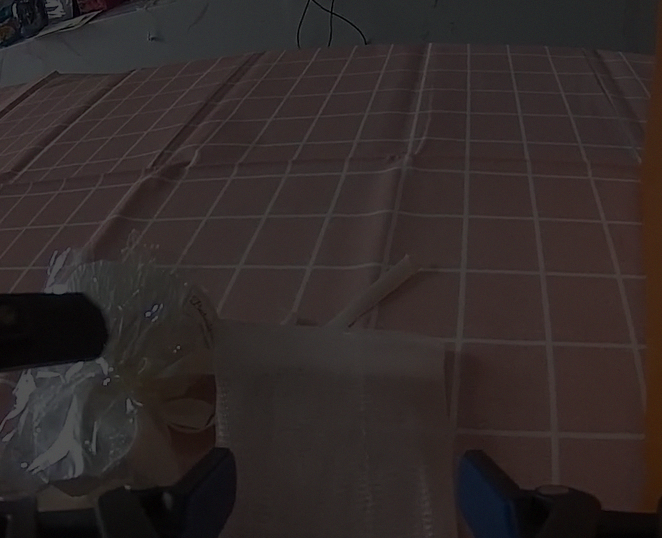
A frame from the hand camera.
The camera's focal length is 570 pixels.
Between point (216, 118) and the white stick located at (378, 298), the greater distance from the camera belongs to point (216, 118).
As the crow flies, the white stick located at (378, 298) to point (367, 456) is 9.3 cm.
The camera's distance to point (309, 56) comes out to 57.4 cm.
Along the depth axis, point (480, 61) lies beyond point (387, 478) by 31.9 cm.
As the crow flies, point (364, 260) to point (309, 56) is 35.6 cm.
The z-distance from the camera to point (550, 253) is 28.0 cm.
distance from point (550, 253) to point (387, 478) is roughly 15.3 cm
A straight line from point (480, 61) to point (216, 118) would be 24.4 cm long.
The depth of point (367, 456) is 19.3 cm.
